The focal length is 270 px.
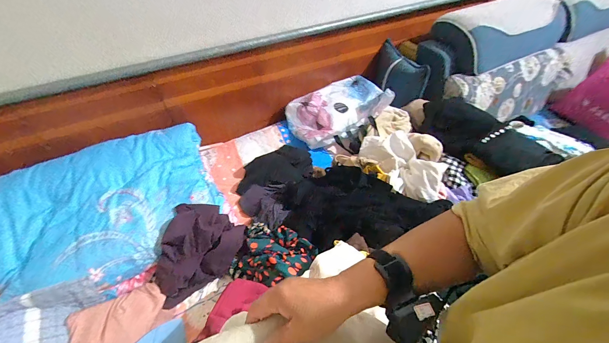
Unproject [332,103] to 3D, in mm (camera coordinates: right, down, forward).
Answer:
(125, -305, 1200)

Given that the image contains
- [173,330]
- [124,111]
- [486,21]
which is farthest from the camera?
[486,21]

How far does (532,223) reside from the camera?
0.813ft

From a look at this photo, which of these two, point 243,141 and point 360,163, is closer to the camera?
point 360,163

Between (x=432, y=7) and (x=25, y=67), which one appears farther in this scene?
(x=432, y=7)

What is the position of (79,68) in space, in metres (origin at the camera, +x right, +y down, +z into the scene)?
(-0.714, -0.326, 0.848)

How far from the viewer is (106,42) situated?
0.81 meters

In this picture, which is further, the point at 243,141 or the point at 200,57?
the point at 243,141

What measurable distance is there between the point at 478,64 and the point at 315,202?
3.006 ft

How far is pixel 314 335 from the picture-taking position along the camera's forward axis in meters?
0.29

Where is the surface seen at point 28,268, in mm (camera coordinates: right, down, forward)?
(-759, 268, 735)

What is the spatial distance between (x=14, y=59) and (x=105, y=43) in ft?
0.82

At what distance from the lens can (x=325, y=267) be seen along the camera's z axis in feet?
2.33

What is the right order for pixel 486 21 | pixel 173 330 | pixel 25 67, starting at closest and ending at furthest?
pixel 173 330 < pixel 25 67 < pixel 486 21

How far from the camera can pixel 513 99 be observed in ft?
3.99

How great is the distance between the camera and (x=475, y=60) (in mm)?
1104

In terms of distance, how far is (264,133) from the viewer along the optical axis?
123.0 centimetres

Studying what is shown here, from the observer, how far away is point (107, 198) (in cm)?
82.4

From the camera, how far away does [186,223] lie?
2.705 ft

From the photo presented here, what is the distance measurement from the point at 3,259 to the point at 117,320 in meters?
0.37

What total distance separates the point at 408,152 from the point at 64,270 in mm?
1089

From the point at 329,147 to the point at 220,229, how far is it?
22.49 inches

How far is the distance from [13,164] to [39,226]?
31.4cm
